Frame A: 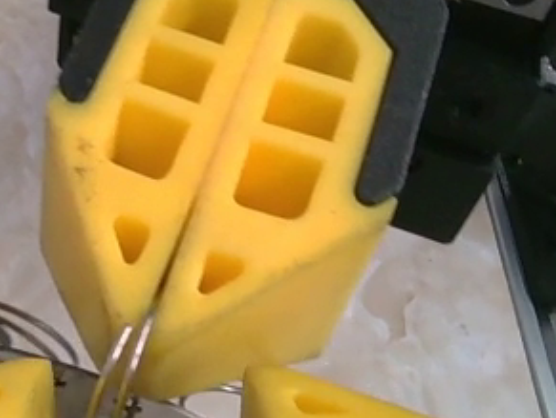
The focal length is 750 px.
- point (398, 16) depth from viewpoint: 0.12 metres.
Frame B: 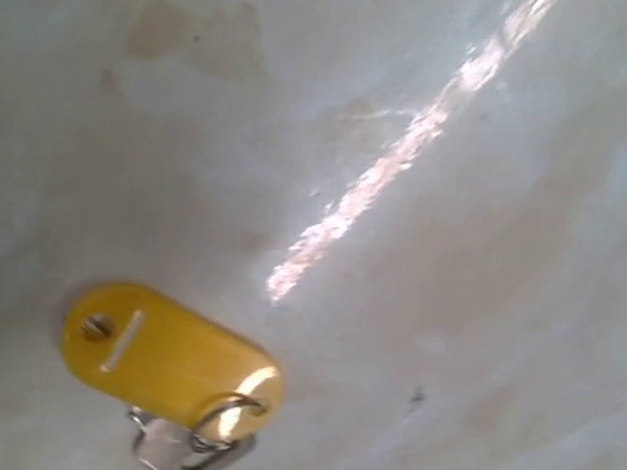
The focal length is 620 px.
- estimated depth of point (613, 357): 0.16 metres.
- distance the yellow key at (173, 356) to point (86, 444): 0.03 metres.
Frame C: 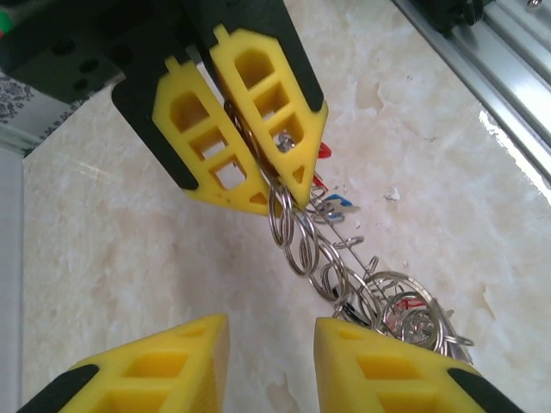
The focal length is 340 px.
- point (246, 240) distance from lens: 0.38 metres.
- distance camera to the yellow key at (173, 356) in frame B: 0.12 metres.
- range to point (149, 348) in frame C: 0.07 metres.
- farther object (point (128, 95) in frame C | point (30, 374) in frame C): Point (30, 374) in frame C.
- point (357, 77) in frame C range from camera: 0.36 metres.
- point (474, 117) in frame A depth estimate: 0.16 metres.
